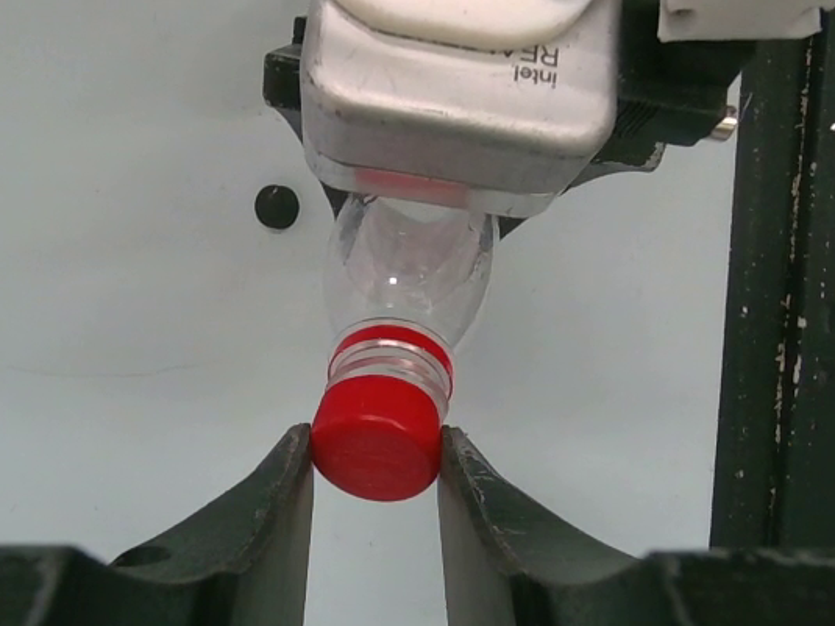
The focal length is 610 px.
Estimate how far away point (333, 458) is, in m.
0.14
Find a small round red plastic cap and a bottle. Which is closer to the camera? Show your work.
Small round red plastic cap: pixel (375, 428), depth ≈ 13.1 cm
Bottle: pixel (406, 264), depth ≈ 16.8 cm
Compare the depths: 13.1 < 16.8
Closer to the camera: small round red plastic cap
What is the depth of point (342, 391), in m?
0.14
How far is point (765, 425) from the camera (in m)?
0.33
